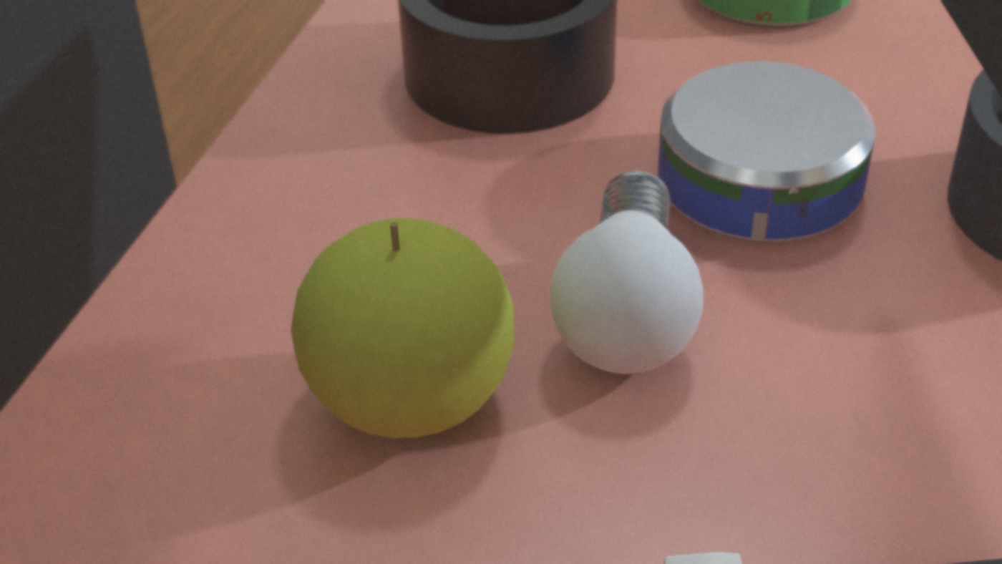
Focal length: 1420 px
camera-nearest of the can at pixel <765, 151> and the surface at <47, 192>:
can at pixel <765, 151>
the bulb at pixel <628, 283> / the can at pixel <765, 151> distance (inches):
4.3
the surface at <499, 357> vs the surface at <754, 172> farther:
surface at <754, 172>
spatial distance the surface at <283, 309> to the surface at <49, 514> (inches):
4.7
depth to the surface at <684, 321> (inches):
19.0
